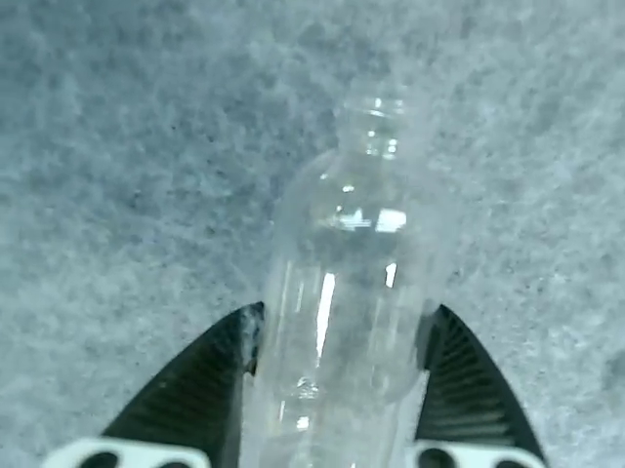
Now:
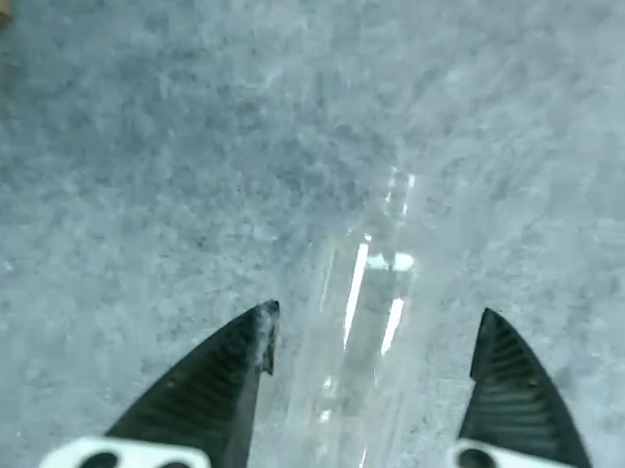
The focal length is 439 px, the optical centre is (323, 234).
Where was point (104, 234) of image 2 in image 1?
[9, 195]
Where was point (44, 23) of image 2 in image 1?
out of view
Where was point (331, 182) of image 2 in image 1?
[300, 114]
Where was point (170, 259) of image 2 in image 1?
[97, 225]
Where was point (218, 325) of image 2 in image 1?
[169, 303]
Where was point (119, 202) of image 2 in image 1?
[21, 154]
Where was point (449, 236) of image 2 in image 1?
[468, 184]
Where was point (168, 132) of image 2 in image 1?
[68, 50]
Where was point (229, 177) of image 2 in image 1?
[158, 112]
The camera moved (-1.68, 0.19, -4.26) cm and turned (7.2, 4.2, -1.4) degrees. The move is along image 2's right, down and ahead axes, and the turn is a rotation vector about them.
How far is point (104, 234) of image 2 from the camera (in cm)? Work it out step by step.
Same point in image 1: (9, 195)
Lens distortion: small
Corrected for the turn = (9, 195) rotated by (-7.2, -4.2, 1.4) degrees = (-40, 241)
Disparity in x = -40 - 104 = -144 px
Pixels from centre = -40 - 323 = -363 px
Depth = (focal length * move right - pixels from centre * move ahead) / disparity = (439 * (-1.68) - (-363) * (-4.26)) / (-144) = (-737.52 - 1546.38) / (-144) = -2283.9 / (-144) = 15.9 cm
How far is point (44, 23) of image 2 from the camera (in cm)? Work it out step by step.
Same point in image 1: out of view, so can't triangulate
Depth by eye ≈ 14.1 cm
